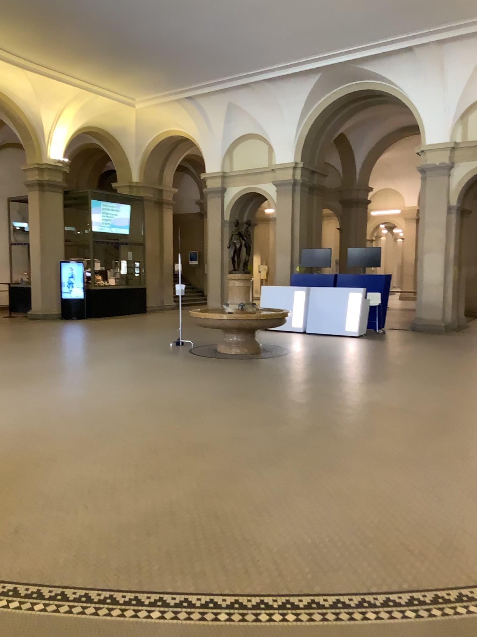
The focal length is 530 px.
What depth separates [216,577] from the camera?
8.89ft

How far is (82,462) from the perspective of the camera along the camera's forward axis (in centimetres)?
423

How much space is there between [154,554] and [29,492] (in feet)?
4.11

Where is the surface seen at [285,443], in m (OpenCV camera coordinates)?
(0.43, 1.18, 4.75)

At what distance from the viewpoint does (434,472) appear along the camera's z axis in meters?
4.08

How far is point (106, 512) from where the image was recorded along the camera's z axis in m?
3.40

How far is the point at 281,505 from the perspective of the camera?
11.6 feet

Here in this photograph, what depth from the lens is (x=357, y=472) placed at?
13.4ft

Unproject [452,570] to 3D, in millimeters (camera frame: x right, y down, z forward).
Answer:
(1133, 1361, 2783)

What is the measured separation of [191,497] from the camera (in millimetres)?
3635

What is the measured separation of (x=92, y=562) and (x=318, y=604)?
1217mm

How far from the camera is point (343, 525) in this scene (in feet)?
10.7

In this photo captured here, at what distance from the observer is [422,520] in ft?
11.0

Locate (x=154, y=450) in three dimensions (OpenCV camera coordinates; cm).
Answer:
(-72, 119, 453)

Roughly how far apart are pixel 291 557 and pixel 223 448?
1779mm
